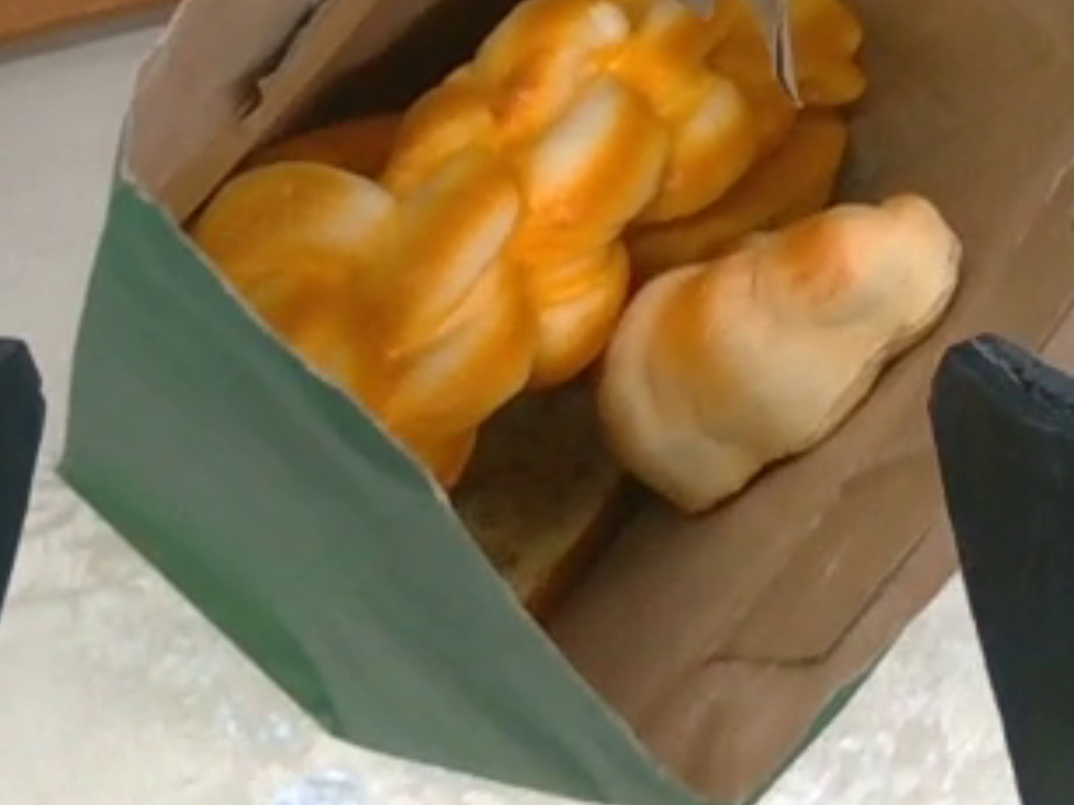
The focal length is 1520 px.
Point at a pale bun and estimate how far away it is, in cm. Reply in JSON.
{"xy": [781, 337], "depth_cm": 28.4}
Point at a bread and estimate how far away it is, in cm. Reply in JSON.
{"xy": [547, 204], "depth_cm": 30.5}
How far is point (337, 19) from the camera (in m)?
0.245
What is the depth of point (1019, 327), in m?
0.247
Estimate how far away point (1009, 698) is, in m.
0.130
